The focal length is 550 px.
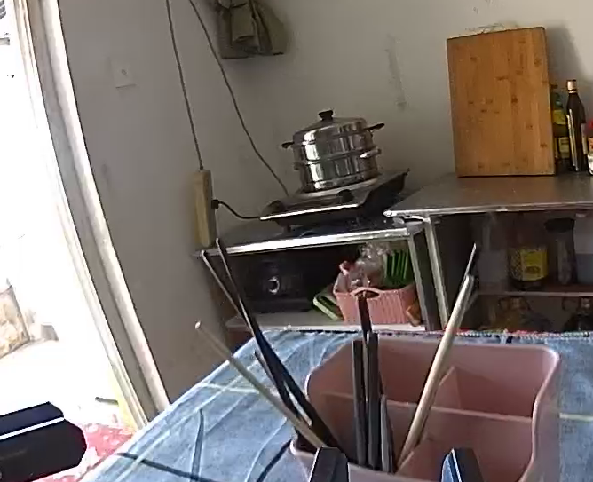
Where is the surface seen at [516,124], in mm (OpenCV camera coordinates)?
(615, -352, 1464)

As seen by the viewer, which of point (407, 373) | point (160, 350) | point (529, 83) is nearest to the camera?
point (407, 373)

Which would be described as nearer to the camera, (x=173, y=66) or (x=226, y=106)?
(x=173, y=66)

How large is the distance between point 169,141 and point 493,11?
1.035 meters

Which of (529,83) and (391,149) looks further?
(391,149)

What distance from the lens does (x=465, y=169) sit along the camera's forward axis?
1.591 m

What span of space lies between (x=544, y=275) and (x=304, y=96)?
1010 mm

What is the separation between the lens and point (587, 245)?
1371 mm

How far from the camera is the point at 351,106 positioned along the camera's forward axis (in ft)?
5.932

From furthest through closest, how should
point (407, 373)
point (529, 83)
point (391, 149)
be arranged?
1. point (391, 149)
2. point (529, 83)
3. point (407, 373)

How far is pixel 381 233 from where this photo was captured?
1316 millimetres

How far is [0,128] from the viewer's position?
3098 millimetres

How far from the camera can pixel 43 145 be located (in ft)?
4.668

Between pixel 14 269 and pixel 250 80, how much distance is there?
2.631m

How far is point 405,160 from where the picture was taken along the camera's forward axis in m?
1.759

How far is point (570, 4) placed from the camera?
133.5 centimetres

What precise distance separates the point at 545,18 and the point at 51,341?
362.1cm

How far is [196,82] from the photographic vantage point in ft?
5.581

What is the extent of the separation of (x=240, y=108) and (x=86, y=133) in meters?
0.612

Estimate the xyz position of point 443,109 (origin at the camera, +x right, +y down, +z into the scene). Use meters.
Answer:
(0.445, -0.422, 1.643)

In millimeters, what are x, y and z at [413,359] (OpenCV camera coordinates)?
(76, 77, 345)

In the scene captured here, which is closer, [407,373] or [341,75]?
[407,373]

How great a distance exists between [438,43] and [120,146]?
992 mm
